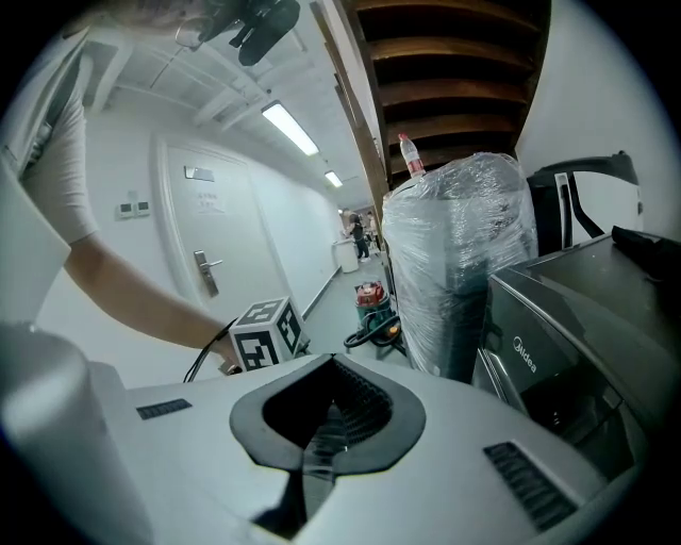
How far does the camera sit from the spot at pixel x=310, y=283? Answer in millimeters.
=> 2384
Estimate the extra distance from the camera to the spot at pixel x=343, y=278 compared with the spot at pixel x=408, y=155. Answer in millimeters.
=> 2714
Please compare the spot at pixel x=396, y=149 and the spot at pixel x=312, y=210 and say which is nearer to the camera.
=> spot at pixel x=396, y=149
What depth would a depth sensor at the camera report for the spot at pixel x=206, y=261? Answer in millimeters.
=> 951
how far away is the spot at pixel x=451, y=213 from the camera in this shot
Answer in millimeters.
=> 388
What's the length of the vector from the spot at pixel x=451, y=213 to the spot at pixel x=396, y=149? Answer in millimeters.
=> 940
